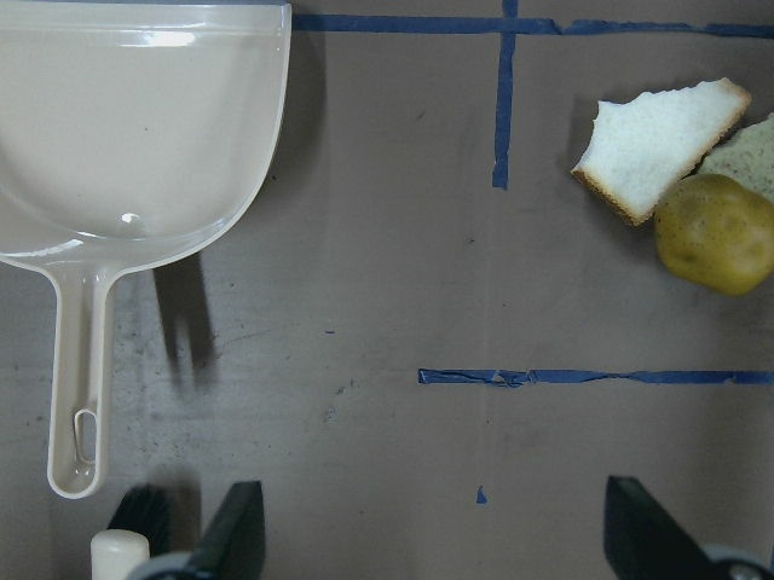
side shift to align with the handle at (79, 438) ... 192 millimeters to the left
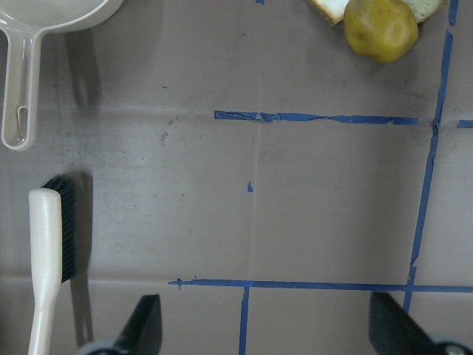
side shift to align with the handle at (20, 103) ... 245 millimeters to the left
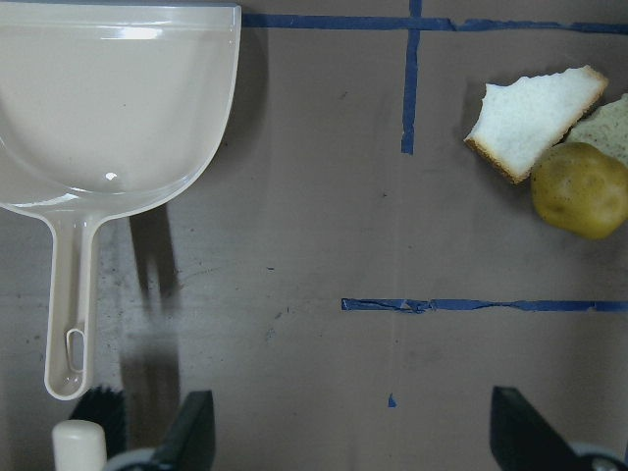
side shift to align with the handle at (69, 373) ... 190 millimeters to the left
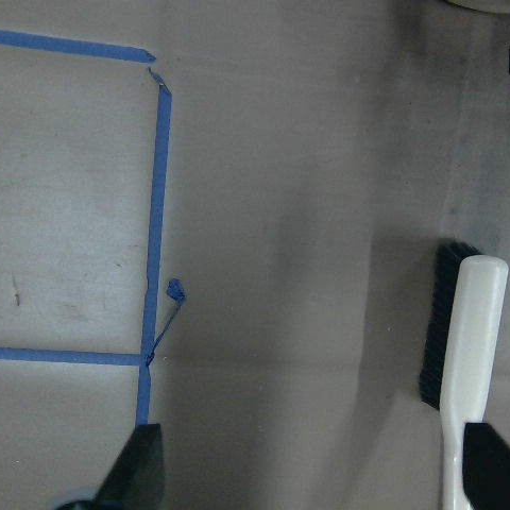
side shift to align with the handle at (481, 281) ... 141 millimeters to the right
